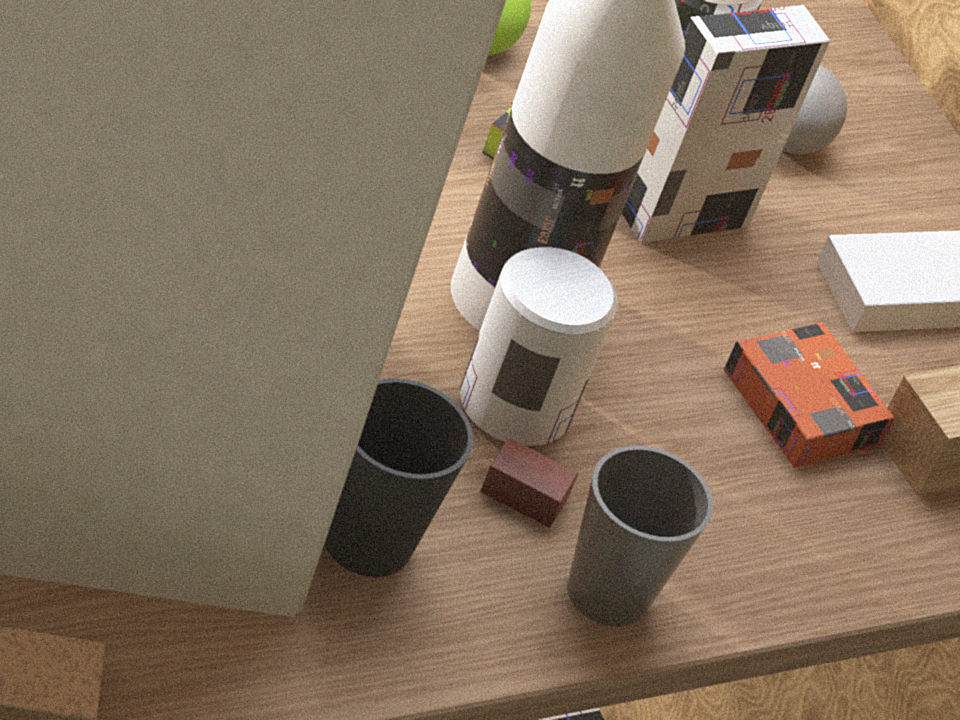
Prompt: The box located at (x=724, y=122) or the cup located at (x=389, y=498), farther from camera?
Response: the box

Prompt: The surface at (x=880, y=299) or the surface at (x=225, y=476), farther from camera?
Response: the surface at (x=880, y=299)

Prompt: The surface at (x=498, y=84) or the block located at (x=529, y=482), farther from camera?
Response: the surface at (x=498, y=84)

Prompt: The surface at (x=385, y=47) or the surface at (x=585, y=176), farther from camera?
Response: the surface at (x=585, y=176)

Prompt: So how far is the cup located at (x=389, y=498) from the box located at (x=724, y=122)? Report lengths in centimeters.
Response: 42 centimetres

Prompt: Can you tell how far the surface at (x=575, y=224) is from the camera? Report lengths in centimeters.
Response: 182 centimetres

Prompt: Does the surface at (x=476, y=345) lie beyond 300 centimetres of the camera? Answer yes or no.
Response: no

